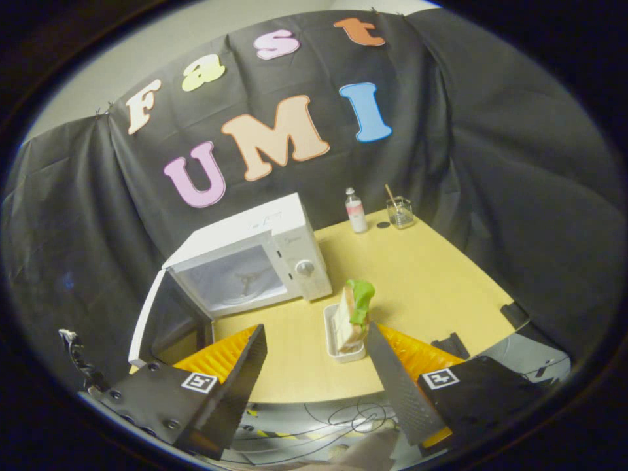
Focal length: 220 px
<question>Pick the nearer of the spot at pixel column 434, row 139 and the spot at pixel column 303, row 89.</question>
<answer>The spot at pixel column 303, row 89</answer>
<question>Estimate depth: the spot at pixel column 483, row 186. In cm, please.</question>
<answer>Approximately 65.6 cm</answer>
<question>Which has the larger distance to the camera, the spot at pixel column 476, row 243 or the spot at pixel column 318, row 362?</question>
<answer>The spot at pixel column 476, row 243</answer>
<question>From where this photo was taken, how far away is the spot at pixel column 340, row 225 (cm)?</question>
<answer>Approximately 90.6 cm</answer>
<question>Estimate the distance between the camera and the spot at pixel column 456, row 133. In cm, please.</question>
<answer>Approximately 64.6 cm</answer>
